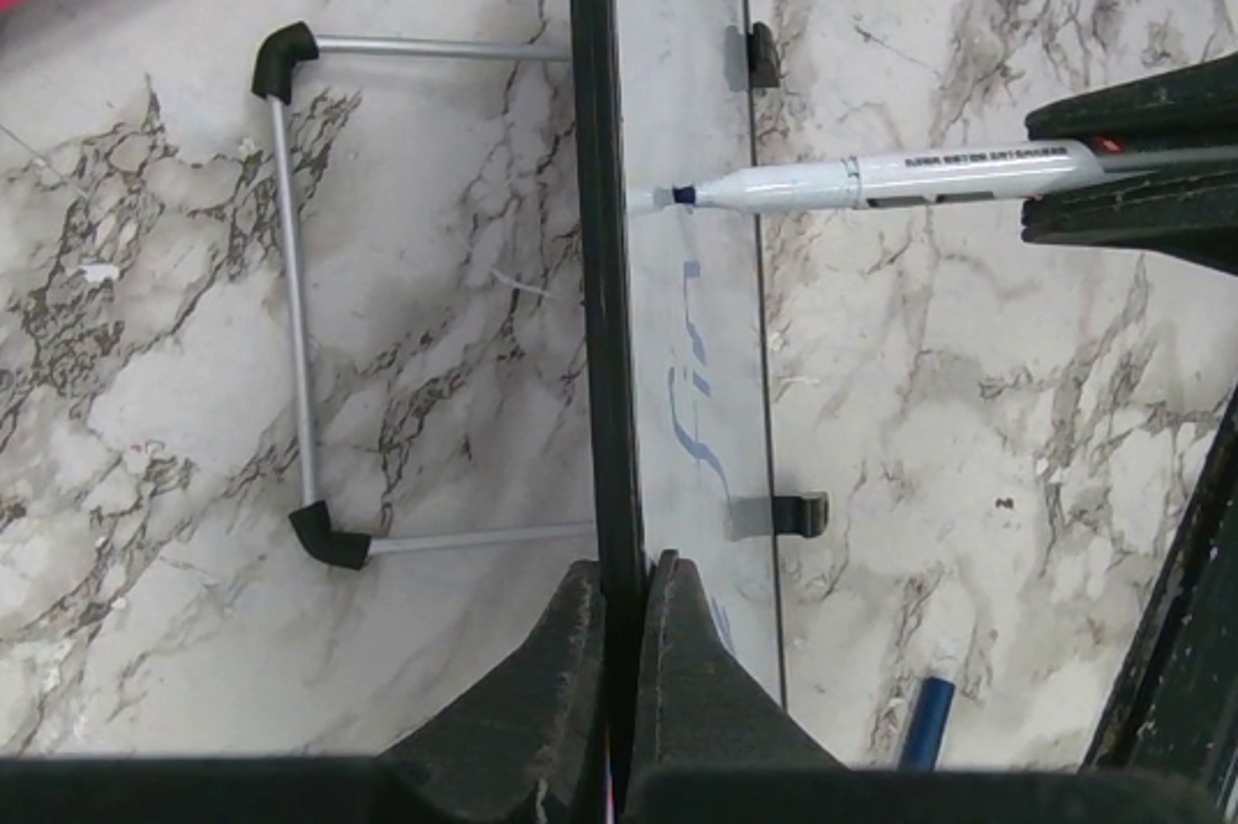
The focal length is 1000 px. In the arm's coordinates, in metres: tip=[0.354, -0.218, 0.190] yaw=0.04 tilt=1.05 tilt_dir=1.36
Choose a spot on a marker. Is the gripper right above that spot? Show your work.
Marker: at (1024, 169)
Where the gripper would land: (429, 582)
Offset right in the picture ≈ 0.072 m
Offset up in the picture ≈ 0.073 m
Picture right, in the arm's axes = (cos(yaw), sin(yaw)) = (cos(0.04), sin(0.04)) = (0.999, 0.040)
Picture up, in the arm's axes = (-sin(yaw), cos(yaw)) = (-0.040, 0.999)
Move = offset right × picture right + offset up × picture up = 0.072 × (0.999, 0.040) + 0.073 × (-0.040, 0.999) = (0.069, 0.076) m
Goal = tip + move = (0.354, -0.218) + (0.069, 0.076) = (0.423, -0.142) m
Length of the move = √(0.069² + 0.076²) = 0.103 m
Lined up (within 0.02 m)? 0.103 ≥ 0.02, so no
